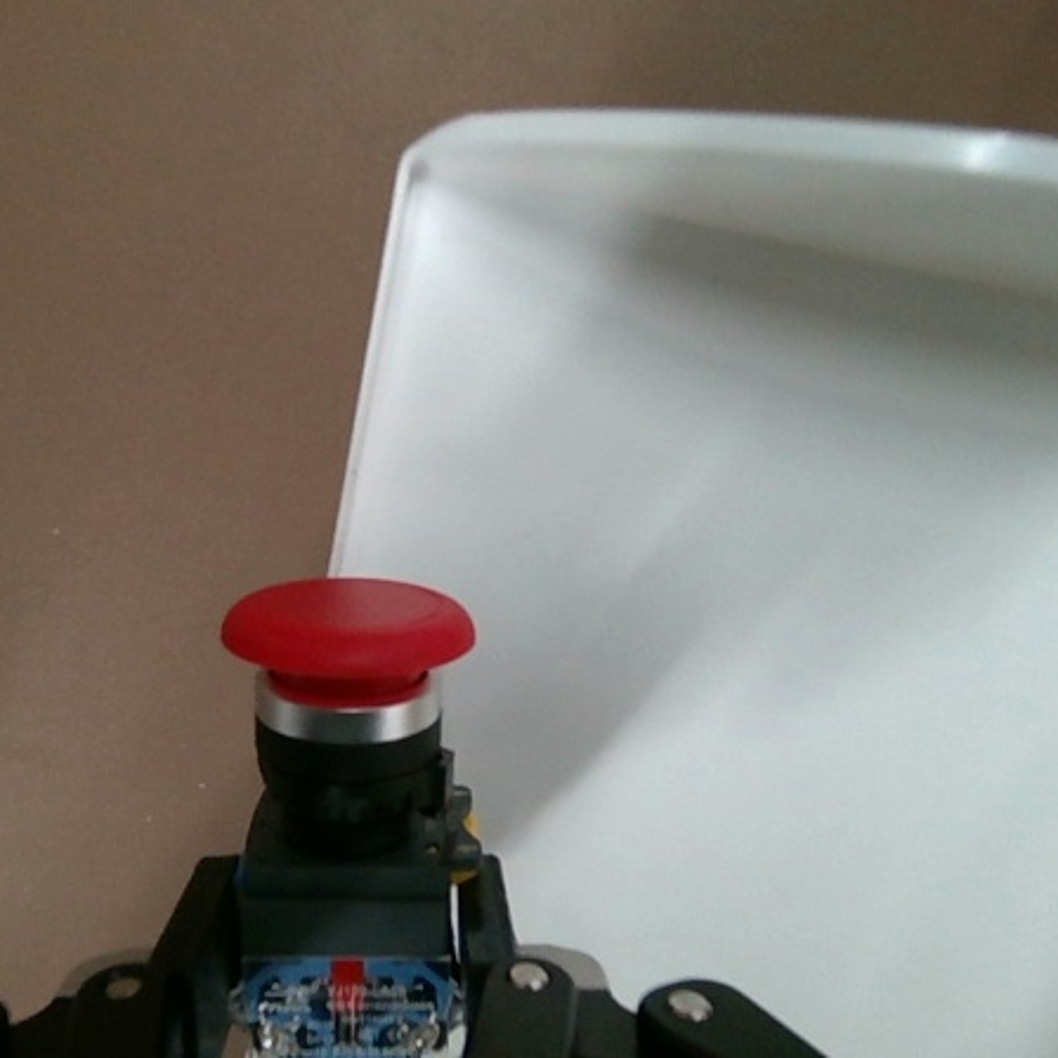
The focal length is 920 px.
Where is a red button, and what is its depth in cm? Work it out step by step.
Pixel: (336, 638)
Edge pixels: (225, 642), (473, 642)
Apparent size = 473 - 225 = 248 px
True size ~ 3.8 cm
Depth = focal length * true size / apparent size = 920 * 3.8 / 248 = 14.1 cm
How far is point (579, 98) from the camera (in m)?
0.295
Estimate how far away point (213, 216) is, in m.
0.303
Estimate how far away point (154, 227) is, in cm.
30.4
